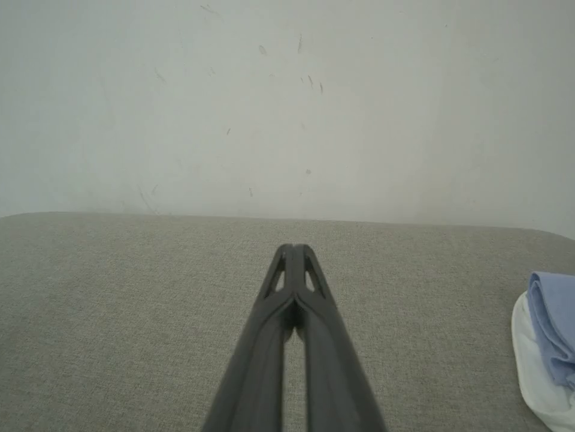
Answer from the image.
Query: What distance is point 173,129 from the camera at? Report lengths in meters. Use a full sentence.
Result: The image puts point 173,129 at a depth of 0.600 m.
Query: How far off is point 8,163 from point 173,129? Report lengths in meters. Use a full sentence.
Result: The actual distance between point 173,129 and point 8,163 is close to 0.491 m.
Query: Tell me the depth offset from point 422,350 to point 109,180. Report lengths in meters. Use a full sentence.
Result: Point 109,180 is more remote from the camera than point 422,350 by 0.456 m.
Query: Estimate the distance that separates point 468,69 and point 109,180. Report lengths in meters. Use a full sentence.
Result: A string stretched from point 468,69 to point 109,180 would measure 0.761 m.
